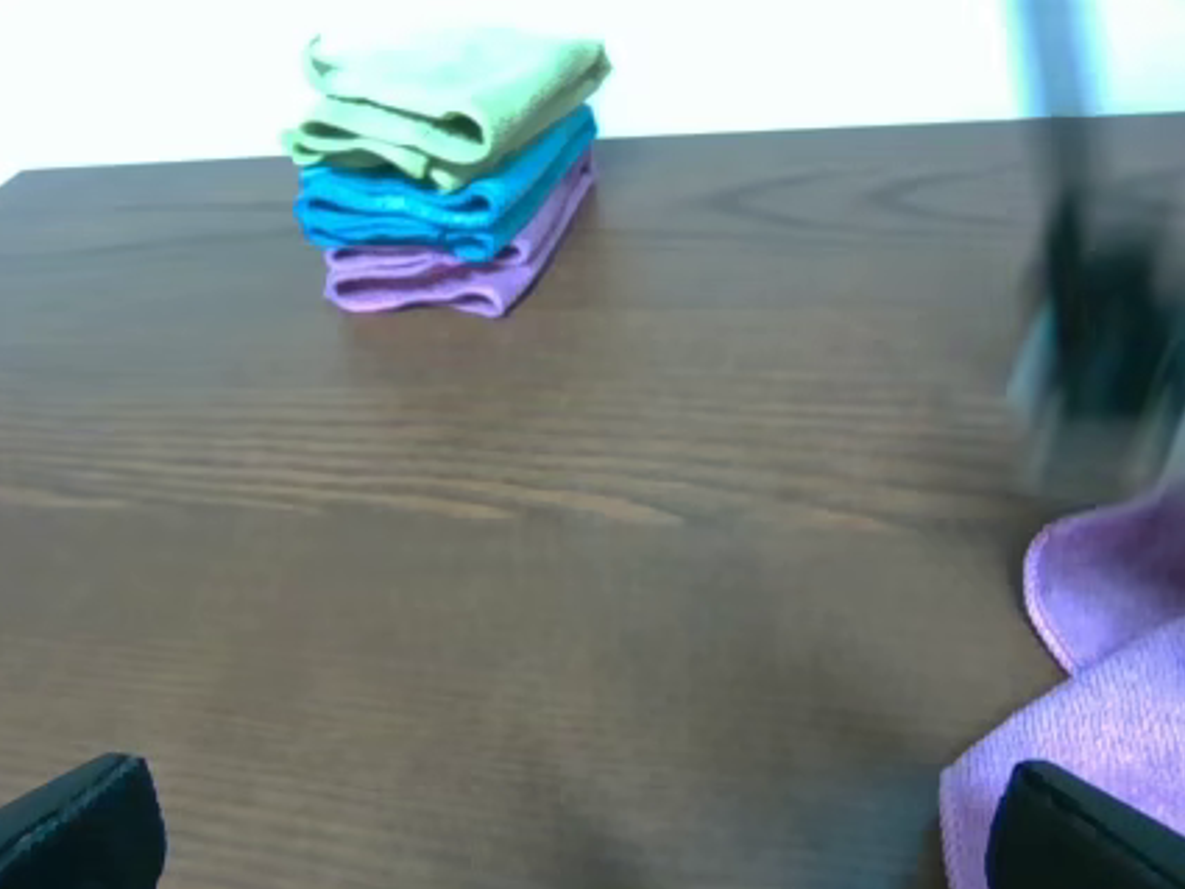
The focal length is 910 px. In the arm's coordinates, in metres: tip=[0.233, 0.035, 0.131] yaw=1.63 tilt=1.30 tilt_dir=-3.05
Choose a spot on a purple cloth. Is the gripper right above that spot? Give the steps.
Purple cloth: at (1169, 586)
Going straight down, the gripper lands: below the picture
Gap right in the picture: about 0.170 m
Gap up in the picture: about 0.135 m
Picture right, in the arm's axes = (cos(yaw), sin(yaw)) = (cos(1.63), sin(1.63)) = (-0.059, 0.998)
Picture up, in the arm's axes = (-sin(yaw), cos(yaw)) = (-0.998, -0.059)
Move = gap right * picture right + gap up * picture up = 0.170 * (-0.059, 0.998) + 0.135 * (-0.998, -0.059) = (-0.145, 0.162) m
New position = tip + move = (0.233, 0.035) + (-0.145, 0.162) = (0.088, 0.197) m
Length of the move = sqrt((-0.145)^2 + 0.162^2) = 0.217 m
Lined up (within 0.02 m)? 0.217 >= 0.02, so no
